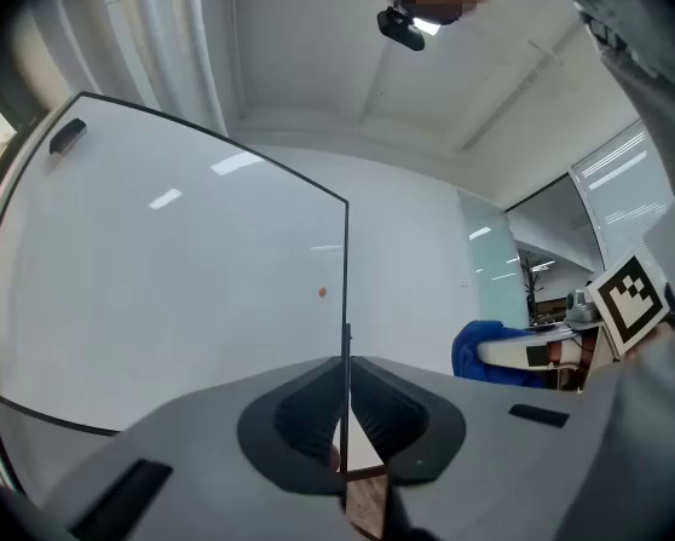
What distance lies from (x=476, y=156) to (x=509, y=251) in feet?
5.216

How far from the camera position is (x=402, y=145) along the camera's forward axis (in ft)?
6.416

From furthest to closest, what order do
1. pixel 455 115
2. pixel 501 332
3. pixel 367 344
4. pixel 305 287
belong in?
pixel 455 115
pixel 367 344
pixel 305 287
pixel 501 332

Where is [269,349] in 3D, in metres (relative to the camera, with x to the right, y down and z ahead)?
(-0.209, 0.239, 0.519)

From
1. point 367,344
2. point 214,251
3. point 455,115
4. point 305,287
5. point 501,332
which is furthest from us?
point 455,115

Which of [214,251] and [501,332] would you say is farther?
[214,251]

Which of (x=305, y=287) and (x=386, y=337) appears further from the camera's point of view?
(x=386, y=337)

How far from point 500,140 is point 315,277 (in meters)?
3.196

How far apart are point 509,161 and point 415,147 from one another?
135.7 cm

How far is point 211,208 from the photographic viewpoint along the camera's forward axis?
0.465 metres

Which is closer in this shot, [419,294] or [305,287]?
[305,287]

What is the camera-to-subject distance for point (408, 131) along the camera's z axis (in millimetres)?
2077

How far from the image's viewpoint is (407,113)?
71.28 inches

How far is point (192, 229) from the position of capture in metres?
0.427

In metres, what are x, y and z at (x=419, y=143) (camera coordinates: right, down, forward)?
(1.102, -1.767, 2.059)

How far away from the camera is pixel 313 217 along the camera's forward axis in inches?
28.72

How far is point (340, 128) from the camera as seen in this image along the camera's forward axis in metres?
1.772

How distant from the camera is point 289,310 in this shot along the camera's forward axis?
591 mm

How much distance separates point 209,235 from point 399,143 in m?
2.416

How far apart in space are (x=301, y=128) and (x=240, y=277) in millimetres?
1873

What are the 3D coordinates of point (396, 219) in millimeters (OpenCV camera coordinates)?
(478, -419, 1414)

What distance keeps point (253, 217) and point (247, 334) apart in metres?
0.361

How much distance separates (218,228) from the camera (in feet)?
1.564
